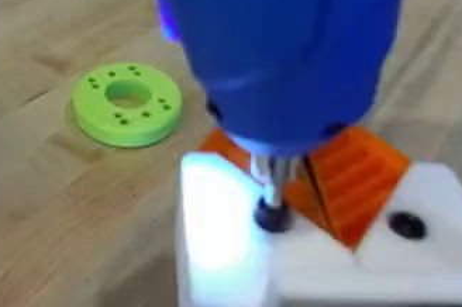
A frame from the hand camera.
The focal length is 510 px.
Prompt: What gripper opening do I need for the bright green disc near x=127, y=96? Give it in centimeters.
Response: It measures about 8.5 centimeters.

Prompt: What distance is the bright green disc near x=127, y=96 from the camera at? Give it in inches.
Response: 17.0 inches.

